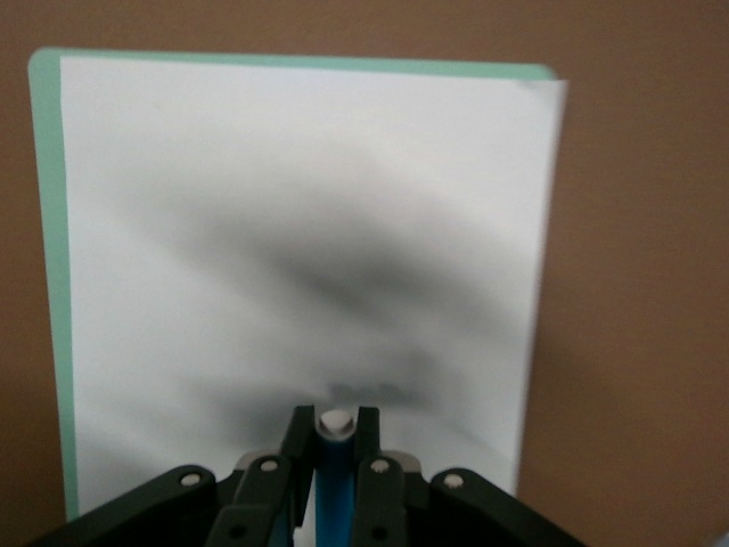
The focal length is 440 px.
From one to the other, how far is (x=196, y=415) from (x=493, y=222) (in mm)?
164

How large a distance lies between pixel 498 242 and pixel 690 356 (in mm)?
106

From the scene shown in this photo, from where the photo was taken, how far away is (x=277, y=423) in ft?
0.68

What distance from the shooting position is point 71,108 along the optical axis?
0.618 feet

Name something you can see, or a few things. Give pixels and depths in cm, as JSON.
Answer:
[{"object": "blue marker", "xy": [334, 484], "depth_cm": 14.9}]

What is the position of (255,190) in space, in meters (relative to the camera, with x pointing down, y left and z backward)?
(-0.037, 0.049, -0.192)

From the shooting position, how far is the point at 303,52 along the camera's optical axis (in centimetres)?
18.4

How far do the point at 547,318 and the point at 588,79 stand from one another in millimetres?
104

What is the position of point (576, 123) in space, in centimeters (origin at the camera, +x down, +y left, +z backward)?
(-6.5, -8.9, -18.6)

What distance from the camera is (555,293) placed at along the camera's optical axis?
0.20 m

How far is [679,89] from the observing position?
0.18 meters

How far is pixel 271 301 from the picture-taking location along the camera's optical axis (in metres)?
0.20

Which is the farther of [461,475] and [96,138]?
[96,138]

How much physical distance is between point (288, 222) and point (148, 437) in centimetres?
12.5

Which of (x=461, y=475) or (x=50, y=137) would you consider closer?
(x=461, y=475)

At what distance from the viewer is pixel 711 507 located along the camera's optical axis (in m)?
0.21

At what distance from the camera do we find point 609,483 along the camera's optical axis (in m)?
0.21
